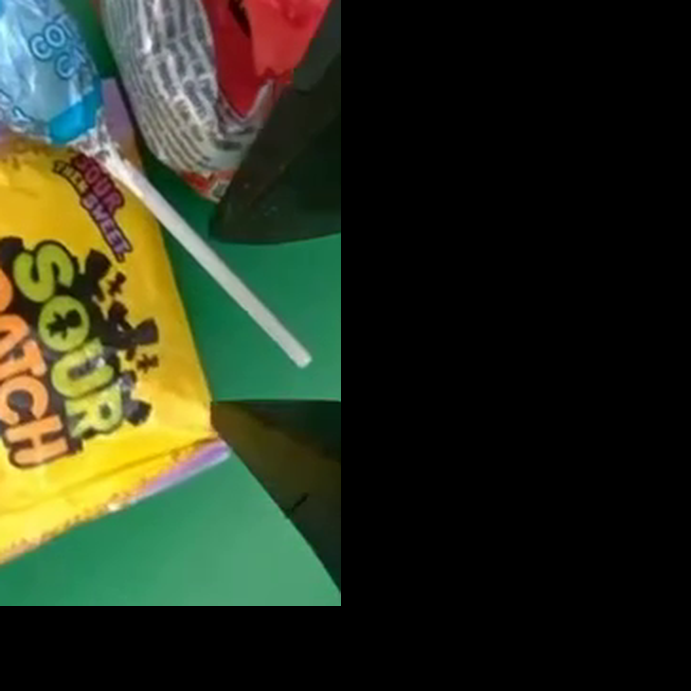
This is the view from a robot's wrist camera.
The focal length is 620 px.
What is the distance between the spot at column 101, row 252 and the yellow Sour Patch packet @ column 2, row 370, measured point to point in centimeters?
2.6 centimetres
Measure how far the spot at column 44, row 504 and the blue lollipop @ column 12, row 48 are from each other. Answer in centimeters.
7.6 centimetres
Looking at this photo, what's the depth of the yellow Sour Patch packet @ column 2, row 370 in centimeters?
10.2 centimetres
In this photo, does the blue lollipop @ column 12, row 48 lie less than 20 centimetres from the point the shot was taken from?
yes
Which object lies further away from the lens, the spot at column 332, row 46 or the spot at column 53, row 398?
the spot at column 53, row 398
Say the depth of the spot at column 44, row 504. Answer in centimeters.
10.9 centimetres
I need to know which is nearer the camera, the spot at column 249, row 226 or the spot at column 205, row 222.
the spot at column 249, row 226
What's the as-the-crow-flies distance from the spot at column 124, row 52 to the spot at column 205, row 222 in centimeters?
3.7 centimetres
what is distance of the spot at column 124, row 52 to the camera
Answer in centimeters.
9.6 centimetres
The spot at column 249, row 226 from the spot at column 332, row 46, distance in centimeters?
3.7 centimetres
